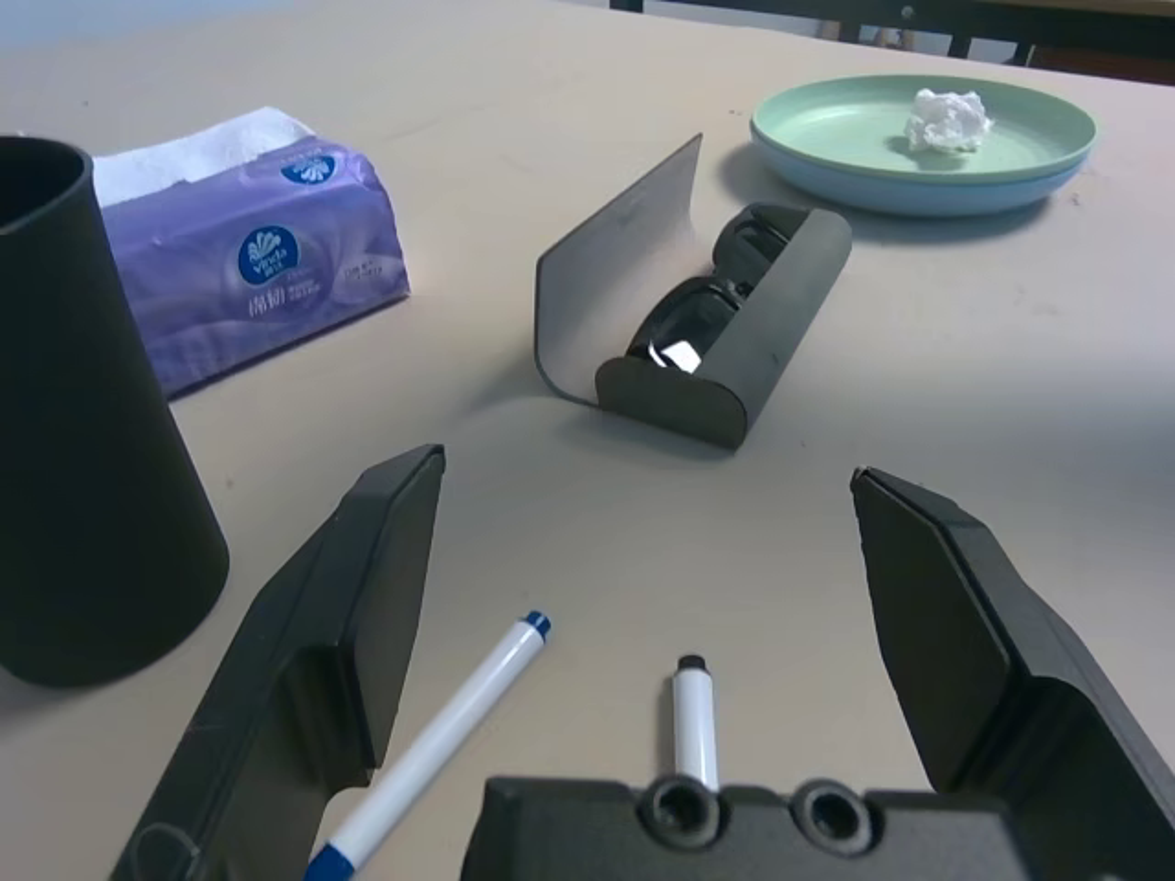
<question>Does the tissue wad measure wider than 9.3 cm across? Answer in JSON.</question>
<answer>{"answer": false}</answer>
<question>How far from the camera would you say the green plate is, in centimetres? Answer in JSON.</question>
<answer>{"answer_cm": 45.1}</answer>
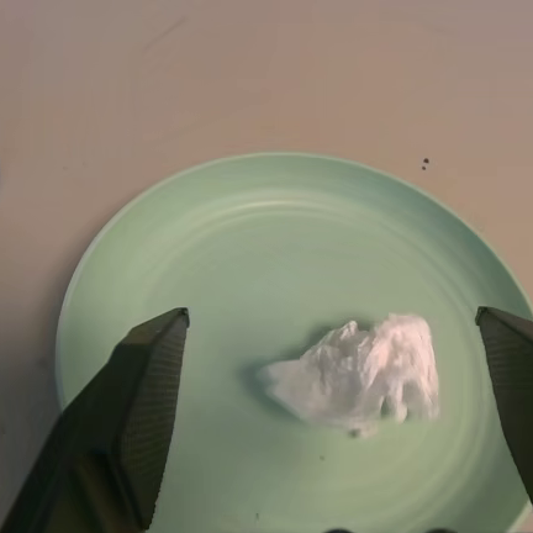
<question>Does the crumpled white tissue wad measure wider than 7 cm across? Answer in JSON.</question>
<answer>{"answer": false}</answer>
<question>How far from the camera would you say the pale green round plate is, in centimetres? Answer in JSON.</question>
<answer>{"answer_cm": 20.4}</answer>
